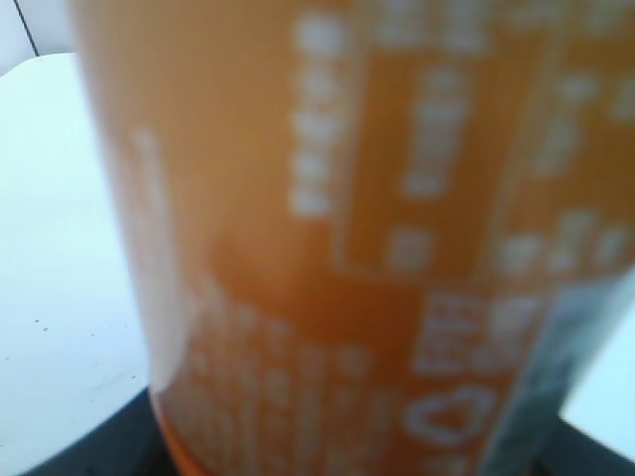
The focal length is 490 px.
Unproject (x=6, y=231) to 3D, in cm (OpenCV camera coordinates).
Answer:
(-18.4, 0.6, 29.1)

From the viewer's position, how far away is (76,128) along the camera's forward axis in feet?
1.354

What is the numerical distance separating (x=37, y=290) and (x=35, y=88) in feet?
1.122

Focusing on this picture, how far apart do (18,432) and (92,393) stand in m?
0.027

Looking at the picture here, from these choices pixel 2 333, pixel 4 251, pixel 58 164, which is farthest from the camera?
pixel 58 164

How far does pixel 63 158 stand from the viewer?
1.205ft

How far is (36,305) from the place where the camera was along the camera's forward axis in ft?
0.774

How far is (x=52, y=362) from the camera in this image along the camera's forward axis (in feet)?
0.678

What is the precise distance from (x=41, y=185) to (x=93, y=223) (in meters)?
0.074

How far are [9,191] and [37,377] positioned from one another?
18.0 centimetres

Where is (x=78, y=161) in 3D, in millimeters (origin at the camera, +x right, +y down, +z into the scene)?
(-175, -45, 361)

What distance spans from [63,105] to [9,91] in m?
0.089

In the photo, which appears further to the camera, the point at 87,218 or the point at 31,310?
the point at 87,218

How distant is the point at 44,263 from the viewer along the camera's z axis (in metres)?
0.263

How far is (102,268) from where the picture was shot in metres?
0.255

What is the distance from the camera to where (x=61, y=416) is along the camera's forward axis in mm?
185

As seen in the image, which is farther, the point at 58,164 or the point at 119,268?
the point at 58,164

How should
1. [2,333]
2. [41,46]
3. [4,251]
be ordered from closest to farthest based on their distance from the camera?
[2,333] < [4,251] < [41,46]

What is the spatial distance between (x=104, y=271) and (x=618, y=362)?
23.3 centimetres

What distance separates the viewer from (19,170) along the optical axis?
1.168ft

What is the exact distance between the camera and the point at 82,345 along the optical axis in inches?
8.38

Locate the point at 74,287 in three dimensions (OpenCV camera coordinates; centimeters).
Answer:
(-12.1, 3.3, 24.5)
